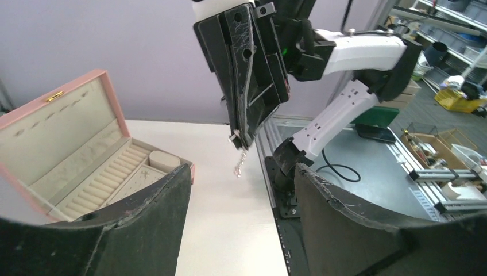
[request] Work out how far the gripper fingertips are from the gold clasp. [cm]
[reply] 41.2 cm
